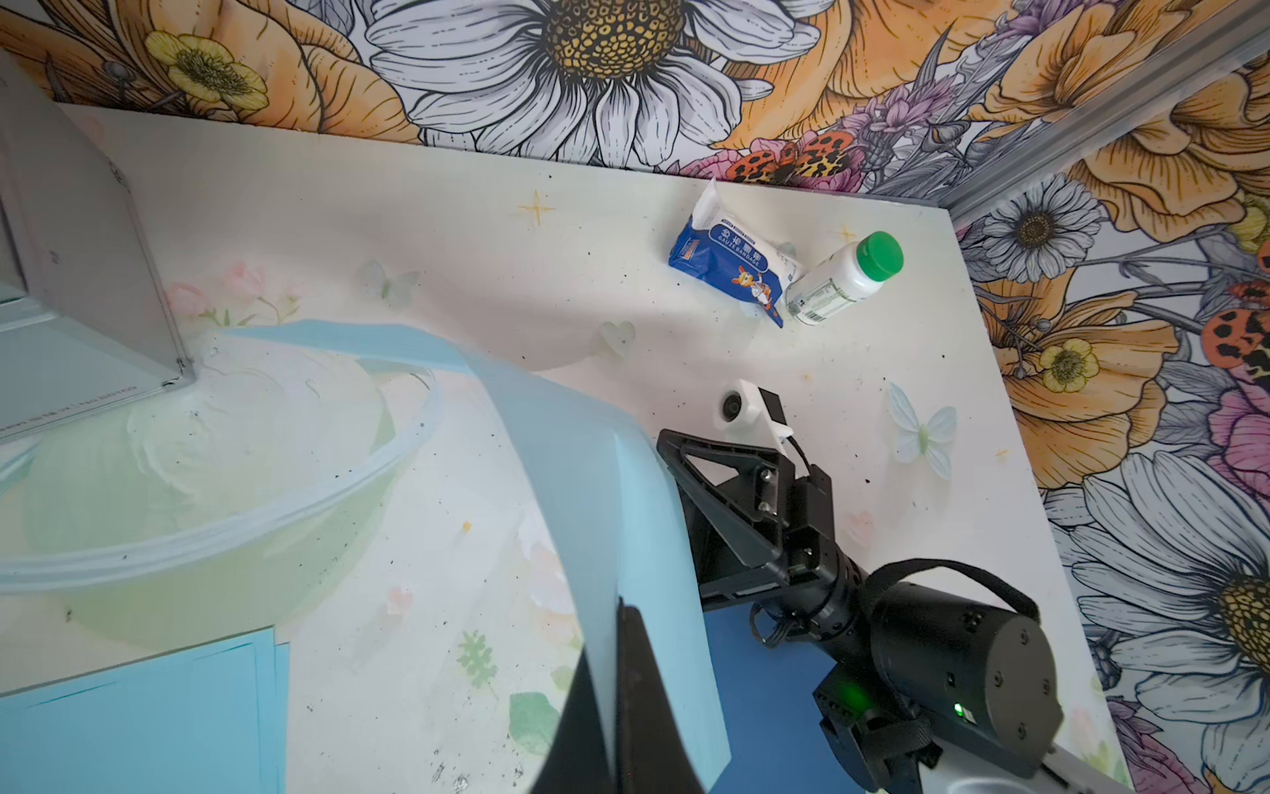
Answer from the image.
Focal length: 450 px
The white bottle: how wide?
Answer:
1.8 inches
